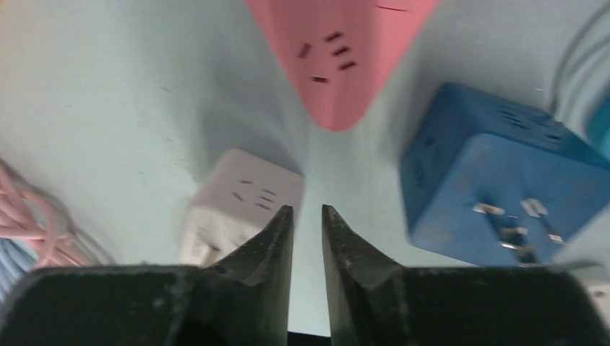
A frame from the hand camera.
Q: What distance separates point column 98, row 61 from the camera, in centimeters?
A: 19.2
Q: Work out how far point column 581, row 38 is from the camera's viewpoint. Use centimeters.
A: 13.4
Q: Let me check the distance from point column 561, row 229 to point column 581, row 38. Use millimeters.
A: 86
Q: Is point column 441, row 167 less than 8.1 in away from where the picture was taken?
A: yes
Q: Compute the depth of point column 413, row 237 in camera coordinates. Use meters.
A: 0.134
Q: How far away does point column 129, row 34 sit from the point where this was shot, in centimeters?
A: 17.9
